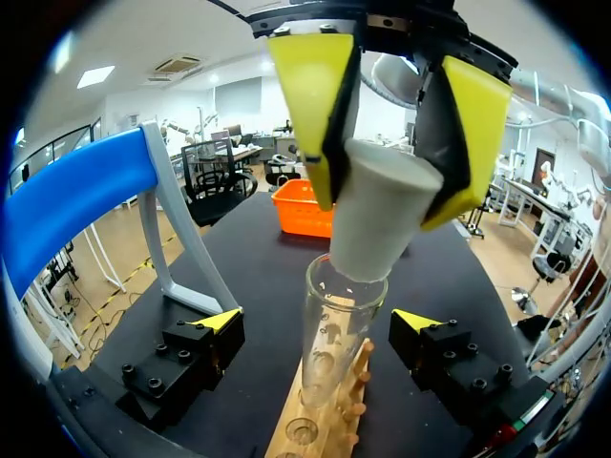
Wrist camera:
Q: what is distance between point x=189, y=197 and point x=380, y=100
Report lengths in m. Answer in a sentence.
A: The segment joining point x=189, y=197 and point x=380, y=100 has a length of 4.796 m.
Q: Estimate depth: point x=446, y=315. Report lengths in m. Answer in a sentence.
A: In this image, the depth of point x=446, y=315 is roughly 0.263 m.
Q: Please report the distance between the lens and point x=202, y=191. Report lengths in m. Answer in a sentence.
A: In camera coordinates, point x=202, y=191 has a depth of 1.468 m.
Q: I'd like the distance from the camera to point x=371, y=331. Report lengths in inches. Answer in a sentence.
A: Relative to the camera, point x=371, y=331 sits at a depth of 10.0 in.
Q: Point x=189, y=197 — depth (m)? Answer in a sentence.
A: Looking through the camera, point x=189, y=197 is about 1.380 m away.
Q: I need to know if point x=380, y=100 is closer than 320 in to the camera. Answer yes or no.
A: Yes.
